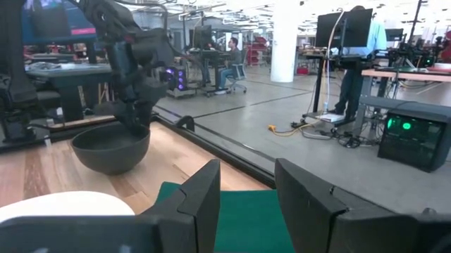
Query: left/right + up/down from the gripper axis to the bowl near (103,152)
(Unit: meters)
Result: Left by 0.235m, then down by 0.133m.
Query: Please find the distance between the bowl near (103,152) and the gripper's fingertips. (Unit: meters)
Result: Roughly 0.387m.
